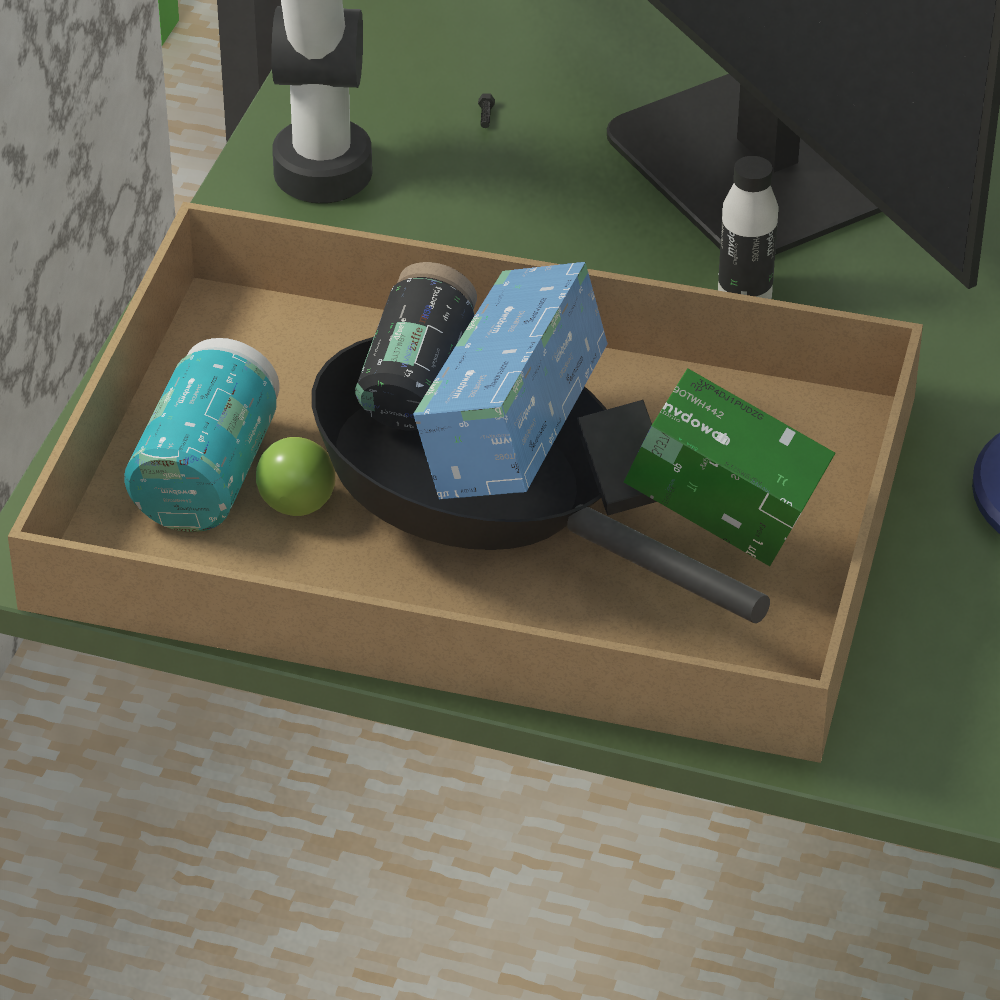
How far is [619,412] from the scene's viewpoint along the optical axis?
253.2 cm

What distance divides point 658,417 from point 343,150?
1.738 ft

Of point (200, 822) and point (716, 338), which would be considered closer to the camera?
point (716, 338)

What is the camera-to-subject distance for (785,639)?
2483mm

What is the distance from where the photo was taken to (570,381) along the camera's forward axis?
2542 mm

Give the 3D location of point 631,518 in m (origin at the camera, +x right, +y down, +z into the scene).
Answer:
(0.099, 0.014, 2.575)

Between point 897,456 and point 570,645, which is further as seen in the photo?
point 897,456

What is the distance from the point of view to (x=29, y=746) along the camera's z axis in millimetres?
3554

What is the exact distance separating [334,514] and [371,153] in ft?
1.365

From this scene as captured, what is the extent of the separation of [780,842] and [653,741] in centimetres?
107.6

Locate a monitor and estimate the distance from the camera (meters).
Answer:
(834, 117), 2.733 meters

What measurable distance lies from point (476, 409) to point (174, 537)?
0.285 m

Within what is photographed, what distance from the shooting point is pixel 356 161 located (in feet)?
9.326

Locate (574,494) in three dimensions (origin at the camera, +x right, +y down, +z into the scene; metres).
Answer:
(0.056, -0.004, 2.581)

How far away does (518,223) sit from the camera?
2.838 meters

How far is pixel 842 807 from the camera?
7.786 feet

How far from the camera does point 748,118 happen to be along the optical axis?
287.6 centimetres

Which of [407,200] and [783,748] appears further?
[407,200]
